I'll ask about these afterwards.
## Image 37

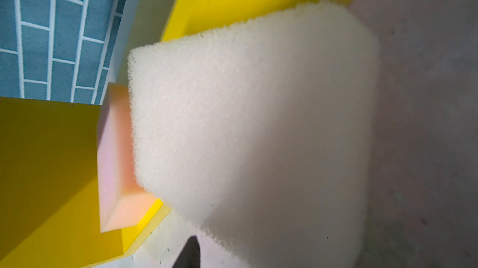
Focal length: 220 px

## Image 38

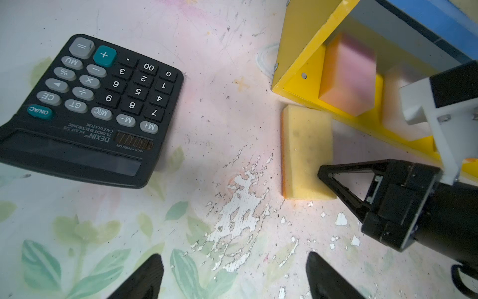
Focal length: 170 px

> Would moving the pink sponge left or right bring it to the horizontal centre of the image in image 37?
right
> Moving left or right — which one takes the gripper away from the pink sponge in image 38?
left
